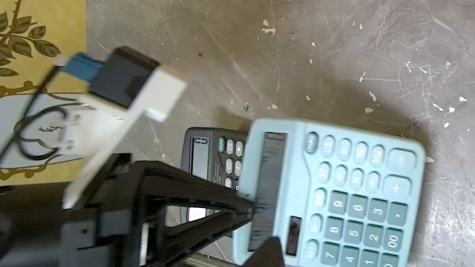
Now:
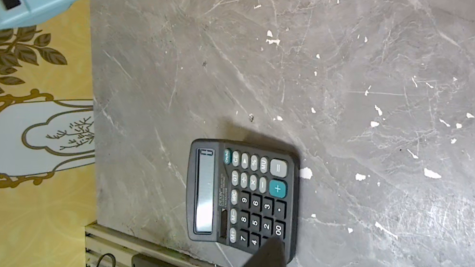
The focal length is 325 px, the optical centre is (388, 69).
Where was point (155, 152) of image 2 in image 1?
[149, 143]
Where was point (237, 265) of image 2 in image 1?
[230, 256]
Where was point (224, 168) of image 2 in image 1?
[218, 156]
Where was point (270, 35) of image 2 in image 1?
[266, 24]
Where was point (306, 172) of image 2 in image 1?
hidden
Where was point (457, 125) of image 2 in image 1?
[450, 109]
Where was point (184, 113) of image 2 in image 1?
[179, 104]
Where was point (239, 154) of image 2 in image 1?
[234, 142]
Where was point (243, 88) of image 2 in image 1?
[238, 78]
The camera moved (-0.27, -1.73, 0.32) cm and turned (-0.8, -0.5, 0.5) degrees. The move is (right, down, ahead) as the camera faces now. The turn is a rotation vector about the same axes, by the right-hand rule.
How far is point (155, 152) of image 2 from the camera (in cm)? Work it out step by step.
Same point in image 1: (149, 143)
Lens distortion: small, but non-square pixels can throw off triangulation
Depth by eye ~ 52.7 cm
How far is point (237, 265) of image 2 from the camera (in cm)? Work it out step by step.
Same point in image 1: (230, 256)
Lens distortion: small, but non-square pixels can throw off triangulation
Depth by eye ~ 42.8 cm
